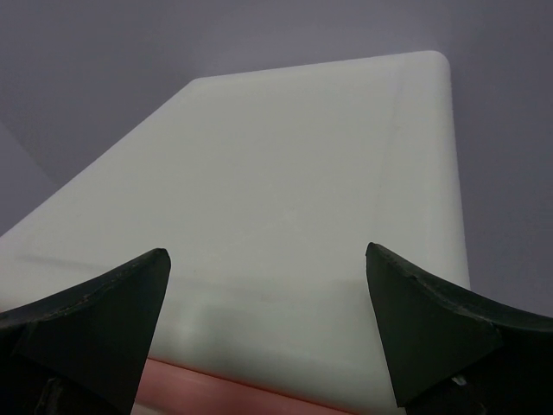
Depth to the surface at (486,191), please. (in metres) 0.431
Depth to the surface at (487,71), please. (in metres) 0.345
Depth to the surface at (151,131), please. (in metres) 0.364
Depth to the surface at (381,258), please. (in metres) 0.128
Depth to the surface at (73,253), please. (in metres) 0.235
